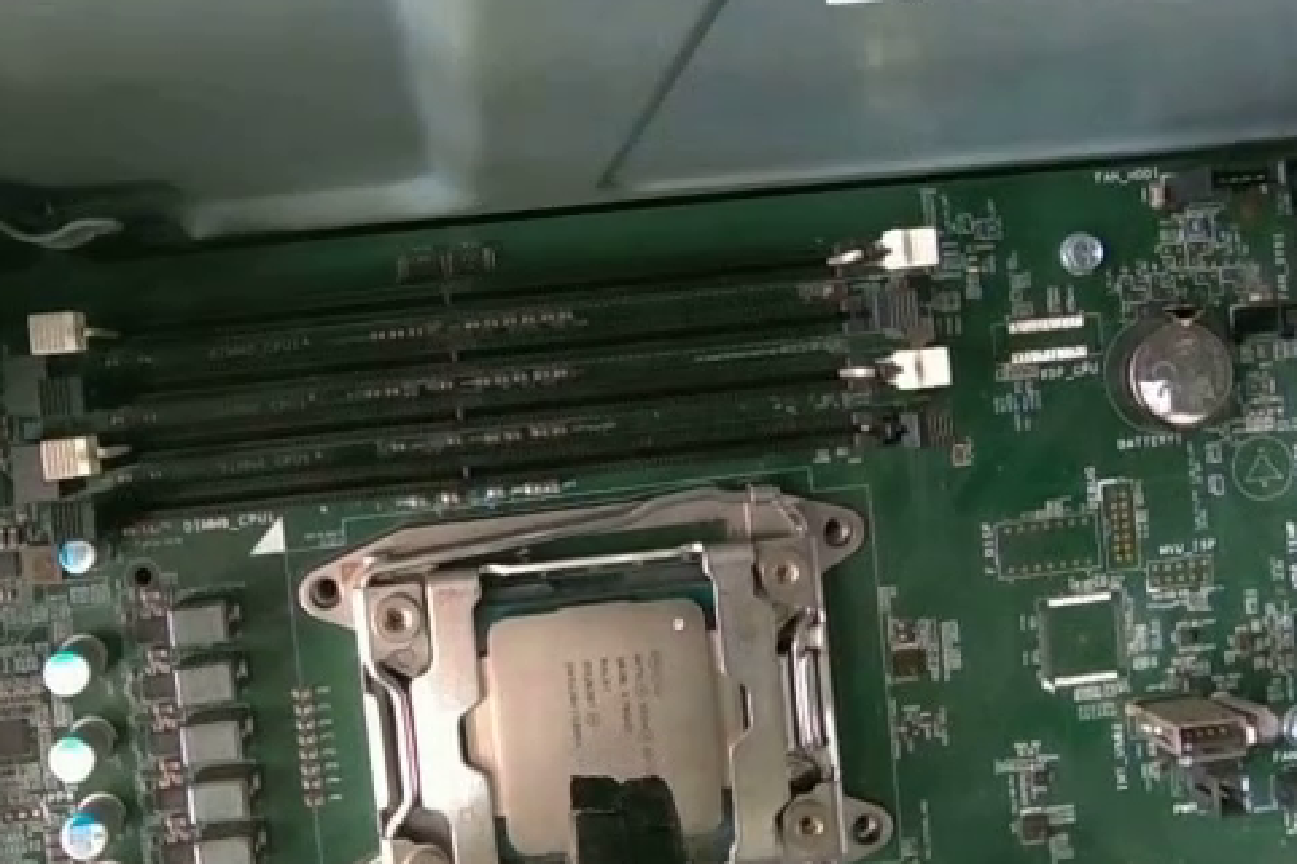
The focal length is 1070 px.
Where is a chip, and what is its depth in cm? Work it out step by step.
Location: (596, 687)
Edge pixels: (471, 743), (722, 710)
Apparent size = √((722 − 471)² + (743 − 710)²) = 253 px
Actual size ≈ 4.5 cm
Distance from the camera = focal length × actual size ÷ apparent size = 1070 × 4.5 ÷ 253 = 19.0 cm
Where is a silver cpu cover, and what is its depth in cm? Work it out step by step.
Location: (488, 709)
Edge pixels: (369, 729), (832, 684)
Apparent size = √((832 − 369)² + (729 − 684)²) = 465 px
Actual size ≈ 8.3 cm
Distance from the camera = focal length × actual size ÷ apparent size = 1070 × 8.3 ÷ 465 = 19.1 cm
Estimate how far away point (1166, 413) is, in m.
0.195
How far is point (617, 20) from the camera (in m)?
0.096
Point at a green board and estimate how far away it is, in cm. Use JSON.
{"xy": [1069, 561], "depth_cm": 20.0}
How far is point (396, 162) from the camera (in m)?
0.154
